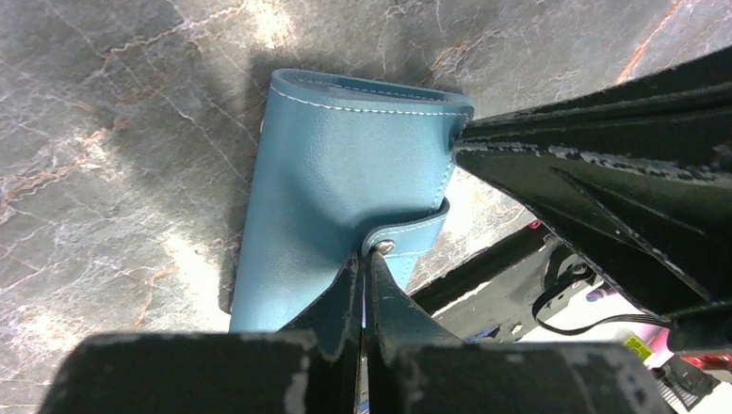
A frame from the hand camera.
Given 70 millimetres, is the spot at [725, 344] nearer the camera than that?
No
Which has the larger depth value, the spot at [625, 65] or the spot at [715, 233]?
The spot at [625, 65]
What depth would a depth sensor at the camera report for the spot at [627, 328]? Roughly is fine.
~538 millimetres
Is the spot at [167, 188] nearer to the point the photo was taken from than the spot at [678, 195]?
No
